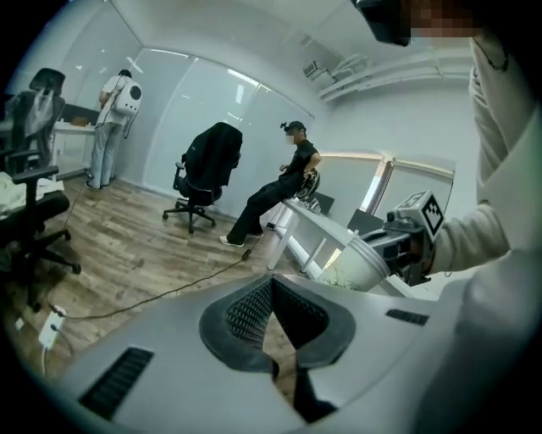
range to the spot at x=334, y=258 = 5 feet
the spot at x=365, y=114 distance from viewpoint = 4 feet
depth of the seated person at x=275, y=191 = 4 feet
